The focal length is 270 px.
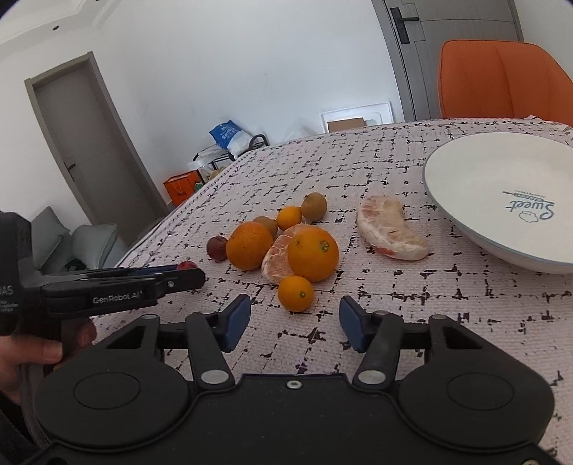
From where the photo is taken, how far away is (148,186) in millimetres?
2435

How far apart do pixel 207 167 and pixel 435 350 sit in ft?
7.24

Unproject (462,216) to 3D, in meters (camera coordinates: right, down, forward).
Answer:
(0.132, -0.015, 0.180)

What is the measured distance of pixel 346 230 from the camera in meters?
0.24

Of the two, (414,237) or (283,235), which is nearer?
(414,237)

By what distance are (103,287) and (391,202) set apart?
236 mm

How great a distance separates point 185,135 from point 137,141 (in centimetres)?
63.0

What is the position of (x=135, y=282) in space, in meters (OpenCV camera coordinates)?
(-0.109, 0.032, 0.158)

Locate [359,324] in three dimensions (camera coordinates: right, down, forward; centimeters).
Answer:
(2.5, 3.3, 9.5)

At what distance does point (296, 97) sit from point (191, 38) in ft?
3.29

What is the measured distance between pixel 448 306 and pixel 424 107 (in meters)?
1.61

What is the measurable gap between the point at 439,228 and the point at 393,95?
60.68 inches

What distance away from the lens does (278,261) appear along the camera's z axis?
0.21 m

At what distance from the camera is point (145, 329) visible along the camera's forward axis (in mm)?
76

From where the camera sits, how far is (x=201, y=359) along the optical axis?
0.209 feet

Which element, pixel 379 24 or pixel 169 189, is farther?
pixel 169 189

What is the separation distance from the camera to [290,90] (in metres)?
1.61

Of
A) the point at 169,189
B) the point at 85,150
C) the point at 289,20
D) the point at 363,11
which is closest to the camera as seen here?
the point at 363,11

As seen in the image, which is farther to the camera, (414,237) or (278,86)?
(278,86)

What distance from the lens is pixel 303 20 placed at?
1255 millimetres

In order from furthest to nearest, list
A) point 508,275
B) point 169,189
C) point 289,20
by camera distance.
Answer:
1. point 169,189
2. point 289,20
3. point 508,275

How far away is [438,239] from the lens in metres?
0.19

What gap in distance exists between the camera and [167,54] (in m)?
1.65
